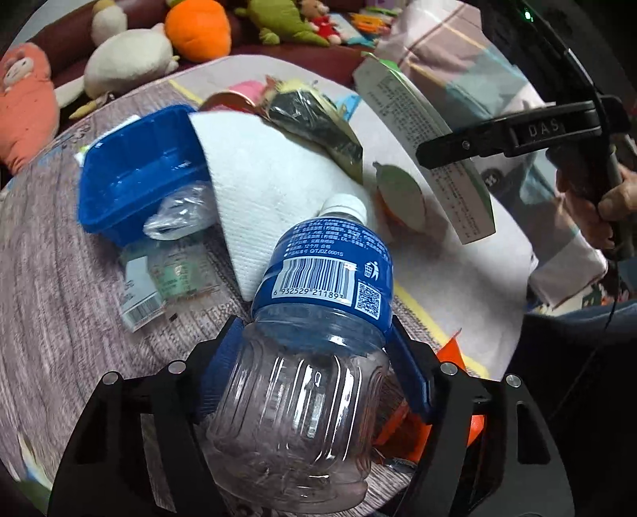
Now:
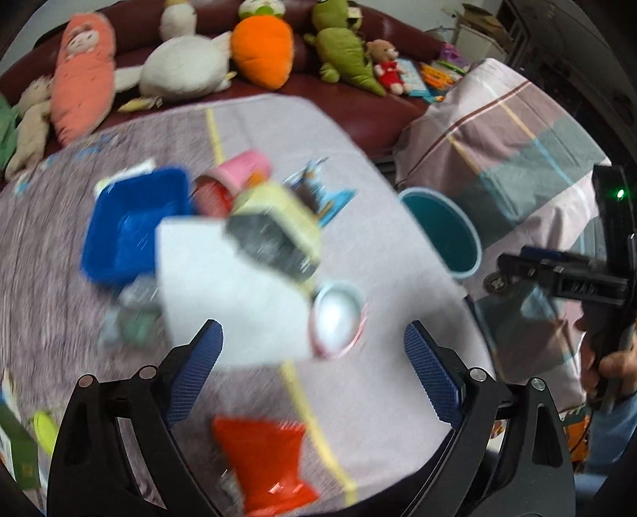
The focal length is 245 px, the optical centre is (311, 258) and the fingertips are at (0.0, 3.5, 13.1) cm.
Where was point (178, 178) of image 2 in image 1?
[177, 114]
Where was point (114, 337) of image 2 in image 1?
[149, 295]
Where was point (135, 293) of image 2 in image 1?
[168, 215]
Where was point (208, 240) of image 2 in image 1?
[250, 125]
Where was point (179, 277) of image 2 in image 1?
[231, 163]
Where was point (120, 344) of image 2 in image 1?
[159, 303]
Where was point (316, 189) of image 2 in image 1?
[326, 96]
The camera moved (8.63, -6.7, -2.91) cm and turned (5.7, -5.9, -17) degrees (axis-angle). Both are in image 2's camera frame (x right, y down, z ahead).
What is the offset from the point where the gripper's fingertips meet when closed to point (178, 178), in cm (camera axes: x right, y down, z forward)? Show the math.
Match in image 1: (177, 114)
Lens distortion: noticeable, but triangulation still works here
Without the rotation = (177, 114) rotated by (-5.7, 5.9, 17) degrees = (253, 124)
Shift in x = 253 - 178 = 75 px
Pixels from centre = 253 - 311 = -58 px
Depth = (focal length * move right - pixels from centre * move ahead) / shift = (245 * 8.63 - (-58) * (-2.91)) / 75 = (2114.35 - 168.78) / 75 = 1945.57 / 75 = 25.9 cm
Right of the camera: about -16.4 cm
Down from the camera: about -9.8 cm
Offset = (right, down, depth) - fingertips = (-16.4, -9.8, 25.9) - (0.0, 3.5, 13.1) = (-16.4, -13.3, 12.8) cm
Between the fingers? no
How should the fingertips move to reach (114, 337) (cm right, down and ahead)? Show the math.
Match in image 1: (149, 295)
Lens distortion: too large to triangulate
Depth by eye: about 15.6 cm
Right of the camera: about -17.4 cm
Down from the camera: about 7.1 cm
Offset = (right, down, depth) - fingertips = (-17.4, 7.1, 15.6) - (0.0, 3.5, 13.1) = (-17.4, 3.6, 2.5) cm
Between the fingers? no
